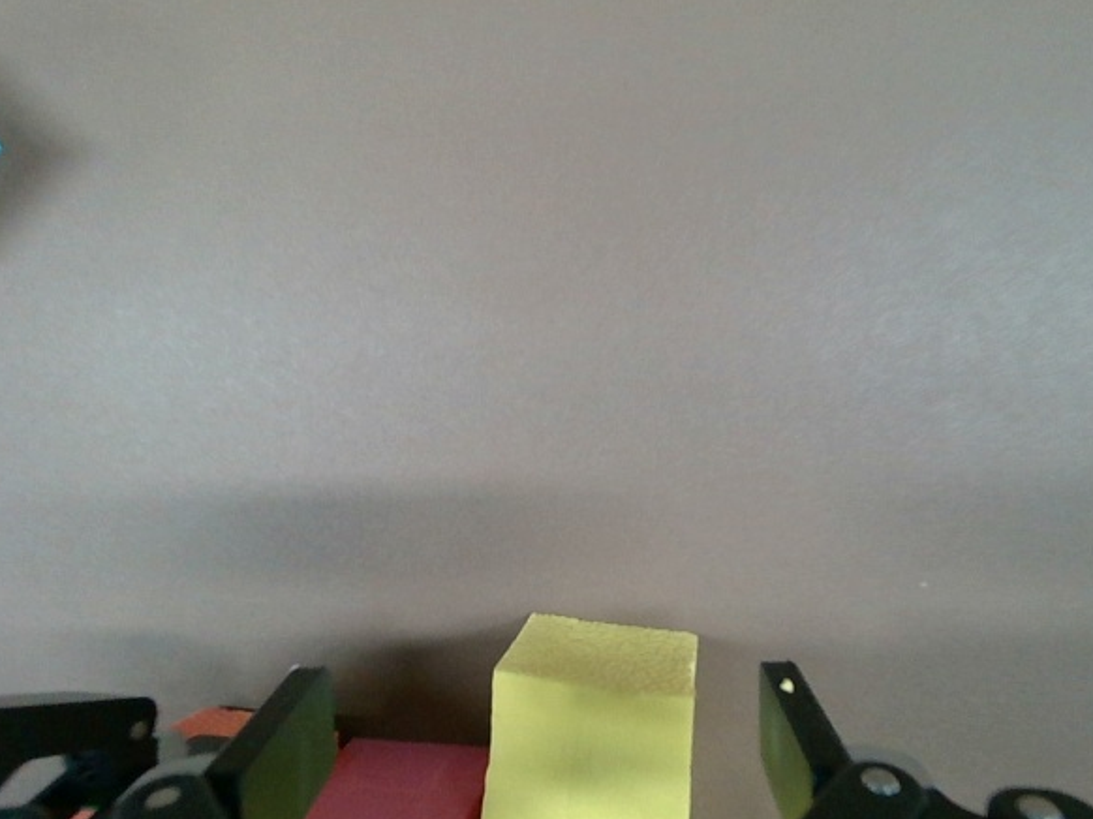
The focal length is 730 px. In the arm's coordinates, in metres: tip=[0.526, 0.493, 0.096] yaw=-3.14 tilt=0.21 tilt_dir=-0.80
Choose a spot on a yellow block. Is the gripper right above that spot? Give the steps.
Yellow block: pixel (594, 735)
Where the gripper would land: (601, 584)
Offset right in the image ≈ 0.005 m
Offset up in the image ≈ -0.028 m
Image right, in the arm's axes = (cos(yaw), sin(yaw)) = (cos(-3.14), sin(-3.14)) = (-1.000, -0.002)
Image up, in the arm's axes = (-sin(yaw), cos(yaw)) = (0.002, -1.000)
Move = offset right * image right + offset up * image up = 0.005 * (-1.000, -0.002) + (-0.028) * (0.002, -1.000) = (-0.005, 0.028) m
New position = tip + move = (0.526, 0.493) + (-0.005, 0.028) = (0.521, 0.521) m
Distance to move = sqrt((-0.005)^2 + 0.028^2) = 0.028 m
Lined up (within 0.02 m)? 0.028 >= 0.02, so no
